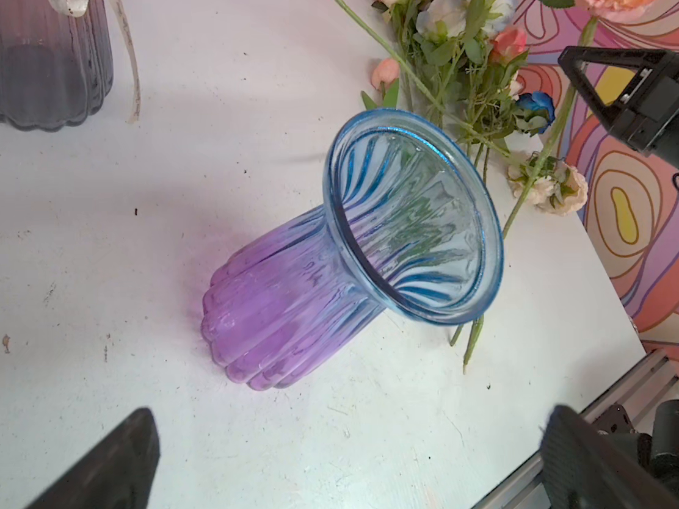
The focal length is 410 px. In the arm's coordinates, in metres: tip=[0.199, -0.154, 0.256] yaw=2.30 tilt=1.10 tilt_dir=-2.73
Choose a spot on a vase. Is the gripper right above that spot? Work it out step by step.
Vase: pixel (398, 245)
Spot straight below the gripper: (150, 458)
Offset right in the picture ≈ 0.076 m
Offset up in the picture ≈ 0.092 m
Picture right, in the arm's axes = (cos(yaw), sin(yaw)) = (cos(2.30), sin(2.30)) = (-0.666, 0.746)
Picture up, in the arm's axes = (-sin(yaw), cos(yaw)) = (-0.746, -0.666)
Move = offset right × picture right + offset up × picture up = 0.076 × (-0.666, 0.746) + 0.092 × (-0.746, -0.666) = (-0.119, -0.005) m
New position = tip + move = (0.199, -0.154) + (-0.119, -0.005) = (0.080, -0.159) m
Distance to move = √((-0.119)² + (-0.005)²) = 0.119 m
Lined up (within 0.02 m)? 0.119 ≥ 0.02, so no
